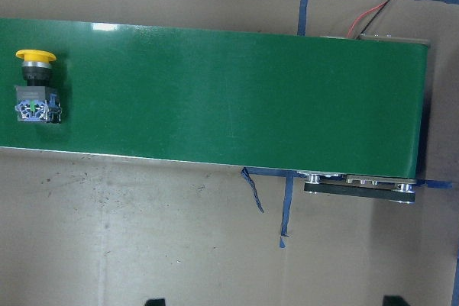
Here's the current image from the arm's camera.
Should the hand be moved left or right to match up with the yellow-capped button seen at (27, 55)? Looks like left.
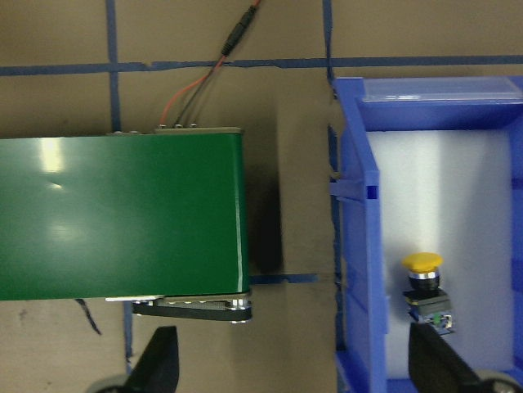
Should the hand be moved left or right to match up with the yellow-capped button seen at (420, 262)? Looks like right.
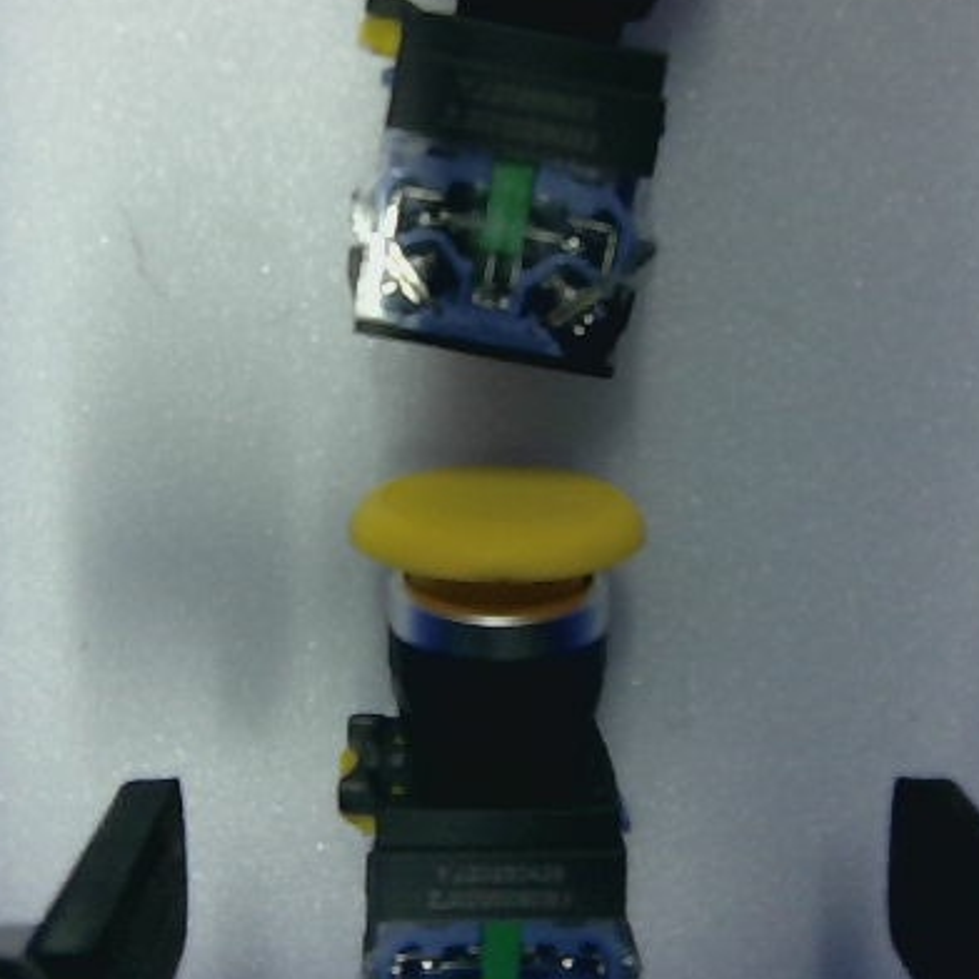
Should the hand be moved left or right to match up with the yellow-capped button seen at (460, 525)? Looks like left.
